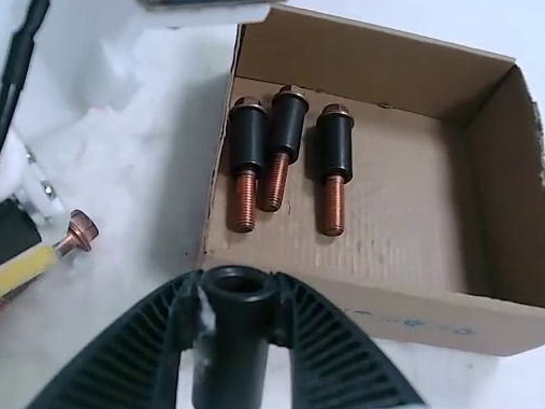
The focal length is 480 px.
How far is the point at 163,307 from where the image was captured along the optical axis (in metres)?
0.111

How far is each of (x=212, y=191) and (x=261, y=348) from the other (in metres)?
0.087

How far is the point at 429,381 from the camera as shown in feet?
0.695

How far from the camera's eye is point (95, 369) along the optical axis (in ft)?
0.296

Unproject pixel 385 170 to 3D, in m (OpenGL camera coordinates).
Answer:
(0.062, 0.019, -0.269)

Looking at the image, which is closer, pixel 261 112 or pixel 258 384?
pixel 258 384

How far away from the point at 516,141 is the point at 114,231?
0.670ft

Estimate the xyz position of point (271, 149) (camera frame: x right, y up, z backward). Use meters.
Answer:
(-0.001, 0.028, -0.244)

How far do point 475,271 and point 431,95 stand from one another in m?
0.104

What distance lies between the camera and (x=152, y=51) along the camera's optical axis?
0.284 metres

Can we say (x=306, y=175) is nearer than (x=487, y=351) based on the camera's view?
No

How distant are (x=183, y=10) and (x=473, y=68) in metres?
0.216

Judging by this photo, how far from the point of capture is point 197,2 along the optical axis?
9.5 centimetres

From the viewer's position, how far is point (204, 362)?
12.1cm

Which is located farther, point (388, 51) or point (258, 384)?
point (388, 51)

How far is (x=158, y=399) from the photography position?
0.087m

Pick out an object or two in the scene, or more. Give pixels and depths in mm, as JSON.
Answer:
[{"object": "upright black sleeve", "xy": [233, 357], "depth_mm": 118}]

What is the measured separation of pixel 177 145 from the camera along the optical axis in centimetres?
25.2
